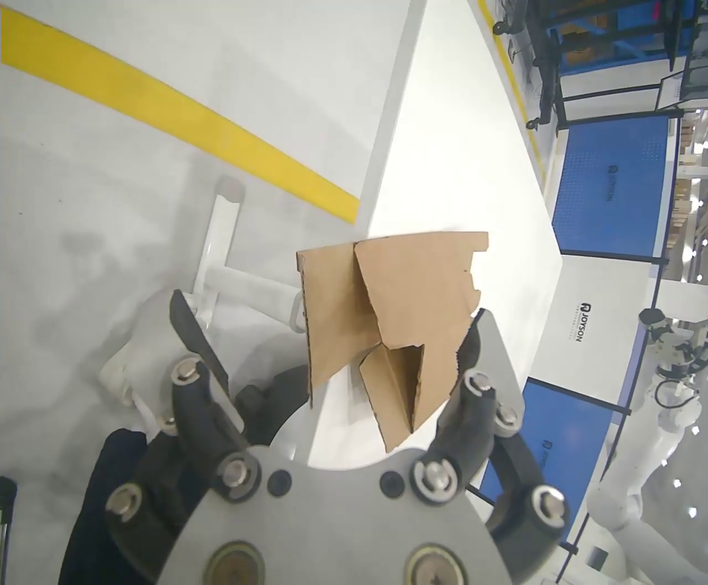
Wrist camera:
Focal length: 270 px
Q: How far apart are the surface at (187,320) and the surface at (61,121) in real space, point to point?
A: 65.9 centimeters
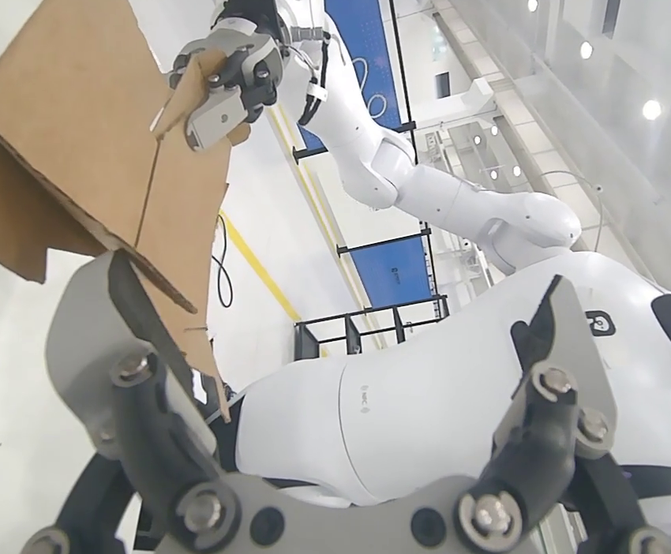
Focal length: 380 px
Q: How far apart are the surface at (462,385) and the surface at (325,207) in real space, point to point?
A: 391.5 centimeters
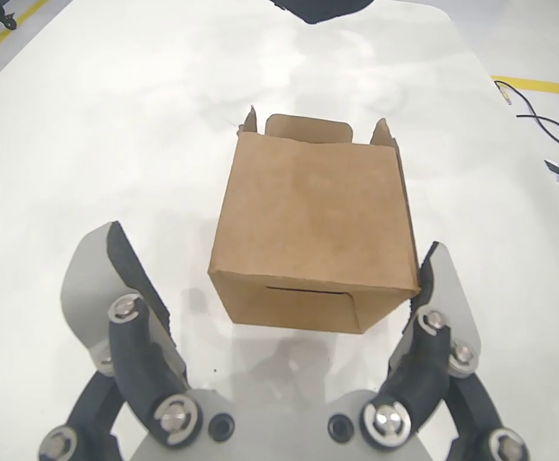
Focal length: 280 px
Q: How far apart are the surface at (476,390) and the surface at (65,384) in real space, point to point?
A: 19.6 centimeters
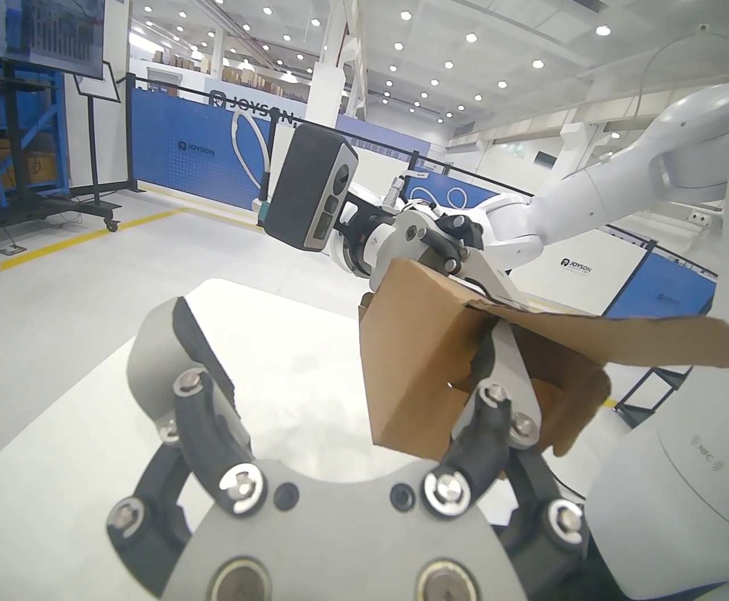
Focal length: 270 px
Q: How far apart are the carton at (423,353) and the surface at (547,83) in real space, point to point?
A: 693.4 centimeters
